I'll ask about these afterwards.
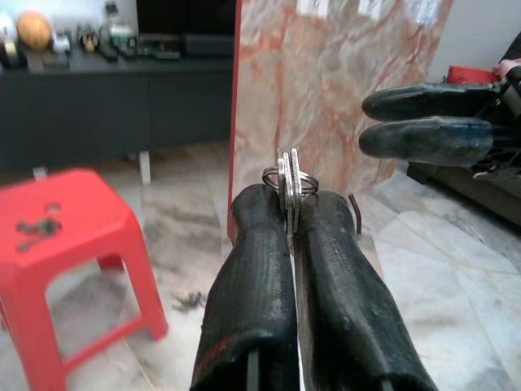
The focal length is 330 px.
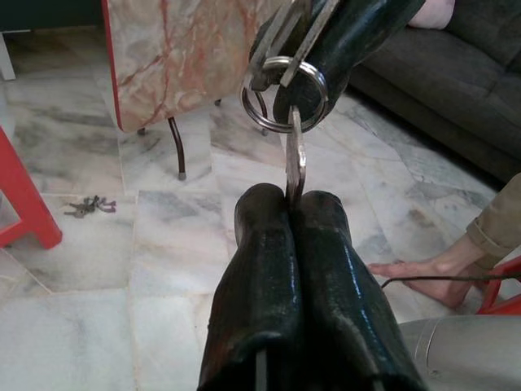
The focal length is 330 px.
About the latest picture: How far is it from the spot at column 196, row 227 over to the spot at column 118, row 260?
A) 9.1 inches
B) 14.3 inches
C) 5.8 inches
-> A)
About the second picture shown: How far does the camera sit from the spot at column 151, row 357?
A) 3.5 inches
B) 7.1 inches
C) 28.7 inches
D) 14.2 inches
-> C)
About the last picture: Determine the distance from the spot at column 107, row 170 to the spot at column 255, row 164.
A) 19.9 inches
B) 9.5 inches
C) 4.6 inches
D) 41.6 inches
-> A)
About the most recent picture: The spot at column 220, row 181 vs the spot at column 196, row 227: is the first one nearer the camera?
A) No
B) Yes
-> A)
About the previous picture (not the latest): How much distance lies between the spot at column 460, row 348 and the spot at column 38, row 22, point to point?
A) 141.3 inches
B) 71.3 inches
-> B)
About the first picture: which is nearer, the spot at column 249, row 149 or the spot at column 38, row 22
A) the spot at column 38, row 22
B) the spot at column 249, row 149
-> B)
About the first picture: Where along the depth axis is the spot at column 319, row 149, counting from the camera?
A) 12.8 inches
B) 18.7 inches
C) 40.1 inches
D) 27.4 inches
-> C)
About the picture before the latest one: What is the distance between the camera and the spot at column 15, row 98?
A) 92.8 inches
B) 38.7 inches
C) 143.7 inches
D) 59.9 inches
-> B)
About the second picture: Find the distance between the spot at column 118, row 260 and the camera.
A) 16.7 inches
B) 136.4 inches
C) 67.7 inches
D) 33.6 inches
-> D)
